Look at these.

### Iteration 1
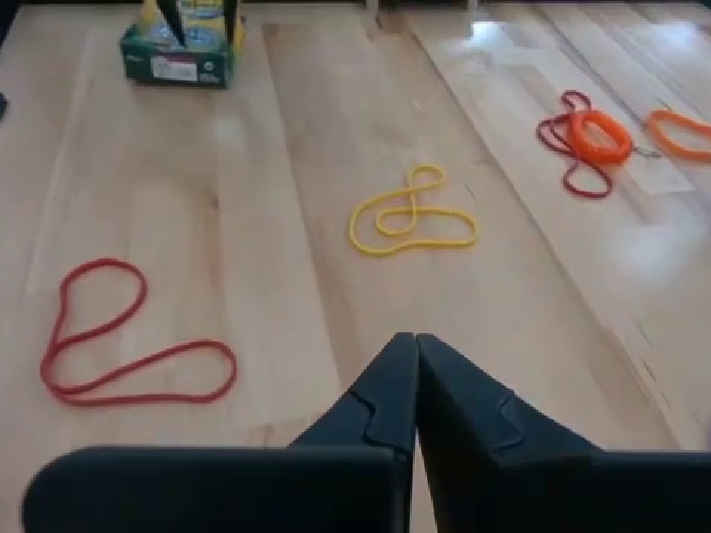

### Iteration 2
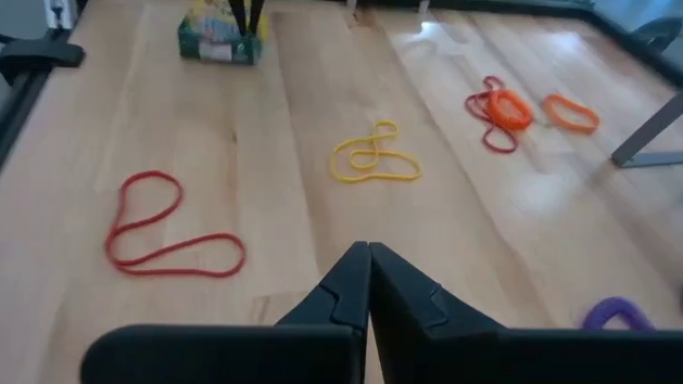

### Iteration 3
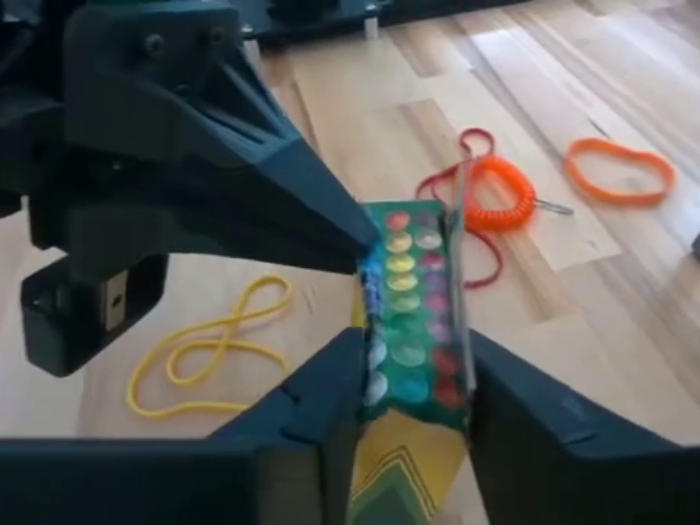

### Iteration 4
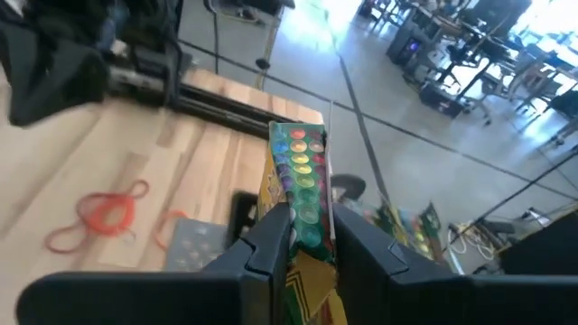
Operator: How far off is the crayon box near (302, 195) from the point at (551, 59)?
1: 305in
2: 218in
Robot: 2
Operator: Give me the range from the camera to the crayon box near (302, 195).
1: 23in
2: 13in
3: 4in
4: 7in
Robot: 3
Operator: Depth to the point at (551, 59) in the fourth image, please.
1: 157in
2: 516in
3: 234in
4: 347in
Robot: 1
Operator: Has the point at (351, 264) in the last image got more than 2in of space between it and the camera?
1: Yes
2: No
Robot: 1
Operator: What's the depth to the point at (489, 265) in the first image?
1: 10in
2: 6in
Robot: 1
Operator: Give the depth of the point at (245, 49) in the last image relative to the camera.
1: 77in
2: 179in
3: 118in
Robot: 3
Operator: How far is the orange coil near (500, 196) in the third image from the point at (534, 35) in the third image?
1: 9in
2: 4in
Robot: 1
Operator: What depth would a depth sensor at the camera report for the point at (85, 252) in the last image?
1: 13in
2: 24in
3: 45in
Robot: 1
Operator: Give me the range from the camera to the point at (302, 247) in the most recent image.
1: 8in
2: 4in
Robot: 2
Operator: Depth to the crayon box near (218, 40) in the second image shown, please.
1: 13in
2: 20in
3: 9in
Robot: 1
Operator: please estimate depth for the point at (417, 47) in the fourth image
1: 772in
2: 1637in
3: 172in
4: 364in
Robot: 3
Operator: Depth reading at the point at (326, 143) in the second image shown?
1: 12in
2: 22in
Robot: 1
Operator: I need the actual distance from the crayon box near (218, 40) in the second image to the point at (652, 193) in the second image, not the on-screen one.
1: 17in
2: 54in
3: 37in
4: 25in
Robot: 1
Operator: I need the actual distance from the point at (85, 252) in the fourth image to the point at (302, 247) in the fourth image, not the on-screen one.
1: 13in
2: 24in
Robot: 1
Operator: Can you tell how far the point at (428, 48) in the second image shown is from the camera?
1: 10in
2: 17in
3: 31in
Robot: 2
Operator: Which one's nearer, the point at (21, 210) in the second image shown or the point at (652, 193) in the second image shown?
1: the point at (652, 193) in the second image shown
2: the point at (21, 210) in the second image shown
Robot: 2
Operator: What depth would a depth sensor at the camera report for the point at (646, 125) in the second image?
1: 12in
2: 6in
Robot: 1
